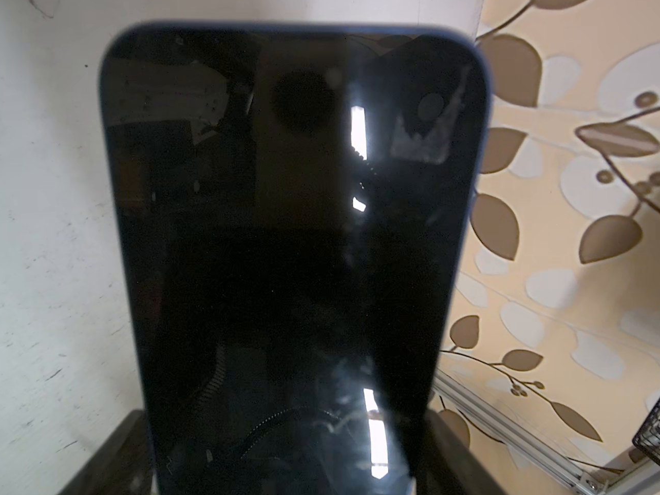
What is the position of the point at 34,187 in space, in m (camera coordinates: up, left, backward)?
(0.026, 0.134, -0.138)

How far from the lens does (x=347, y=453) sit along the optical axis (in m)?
0.094

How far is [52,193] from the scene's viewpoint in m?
0.145

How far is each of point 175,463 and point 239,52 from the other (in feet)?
0.310

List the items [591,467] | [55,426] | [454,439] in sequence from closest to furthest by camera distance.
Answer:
[454,439], [55,426], [591,467]

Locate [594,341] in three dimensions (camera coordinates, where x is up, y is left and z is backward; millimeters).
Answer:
(-132, -397, -592)

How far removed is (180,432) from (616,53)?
0.520 meters

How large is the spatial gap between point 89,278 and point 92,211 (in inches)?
1.47

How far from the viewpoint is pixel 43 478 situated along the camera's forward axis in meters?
0.203

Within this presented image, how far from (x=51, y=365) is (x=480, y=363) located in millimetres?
777

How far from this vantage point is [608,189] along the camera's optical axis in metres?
0.474

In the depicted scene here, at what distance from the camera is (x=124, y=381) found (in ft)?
0.734

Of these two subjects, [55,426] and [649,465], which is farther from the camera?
[649,465]

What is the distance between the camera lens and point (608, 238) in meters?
0.504

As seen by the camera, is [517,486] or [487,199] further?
[517,486]

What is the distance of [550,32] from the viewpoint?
0.423m

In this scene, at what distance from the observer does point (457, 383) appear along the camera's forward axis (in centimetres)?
85.9
